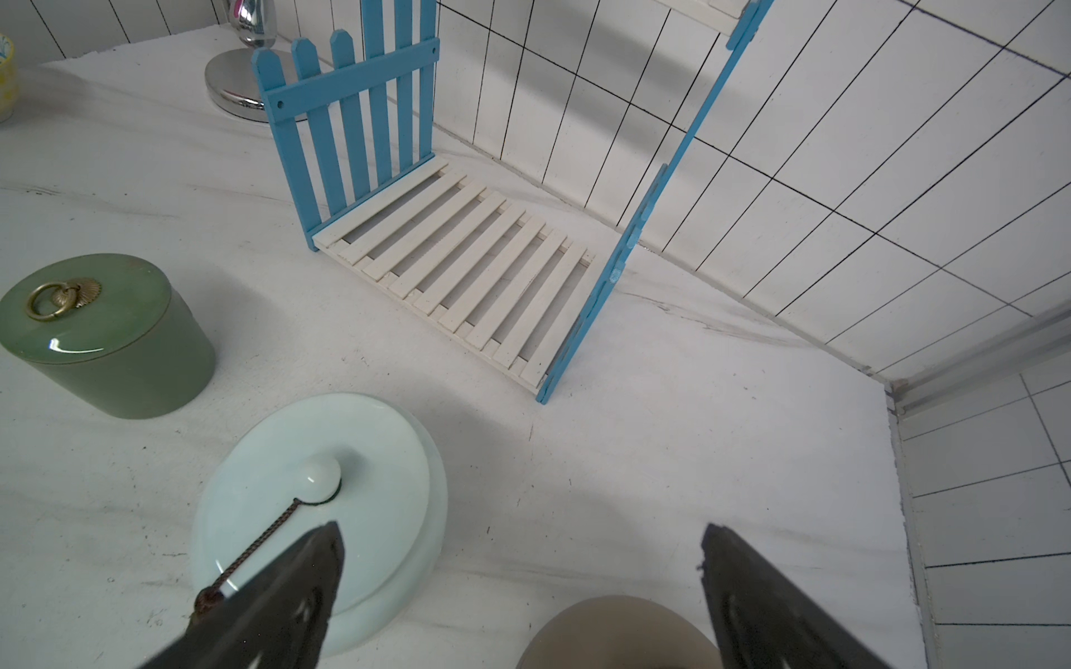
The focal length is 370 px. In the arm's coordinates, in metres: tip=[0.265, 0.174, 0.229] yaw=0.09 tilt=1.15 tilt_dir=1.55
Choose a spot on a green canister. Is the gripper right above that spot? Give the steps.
Green canister: at (98, 321)
Where the gripper would land: (449, 615)
Error right in the image ~ -0.236 m
Error up in the image ~ 0.124 m
Image right, in the arm's axes = (cos(yaw), sin(yaw)) = (cos(0.09), sin(0.09)) = (0.996, 0.090)
Image up, in the arm's axes = (-sin(yaw), cos(yaw)) = (-0.090, 0.996)
Move = error right * image right + error up * image up = -0.236 * (0.996, 0.090) + 0.124 * (-0.090, 0.996) = (-0.246, 0.102) m
New position = tip + move = (0.265, 0.174) + (-0.246, 0.102) = (0.019, 0.276) m
Distance to move = sqrt((-0.246)**2 + 0.102**2) = 0.266 m
Lined up (within 0.02 m)? 0.266 >= 0.02, so no
